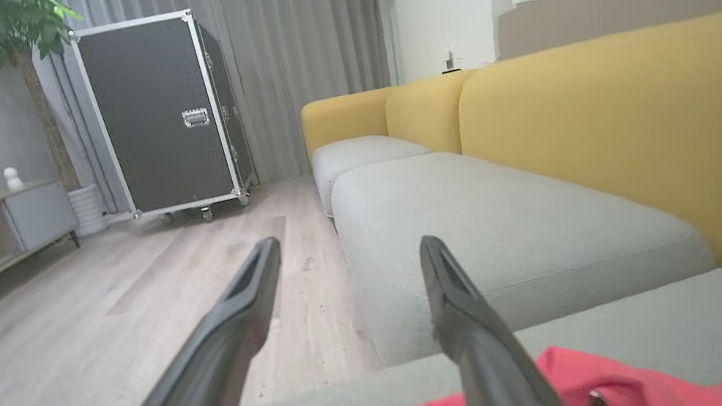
hey which is further back, the point at (143,191) or the point at (133,342)
The point at (143,191)
From where this photo was taken, how far away is the black flight case near (165,116), in cm? Roughly is fine. Don't use digits.
Two hundred twenty-one centimetres
Tell me how far into the scene the point at (277,74) sits, measured from the camera. Give it in cm. Roughly is fine. Don't use digits.
Three hundred thirty-four centimetres
The black flight case near (165,116) to the point at (52,50), how far, in cm? Roughly is fine. Don't use digits.
Ninety-six centimetres
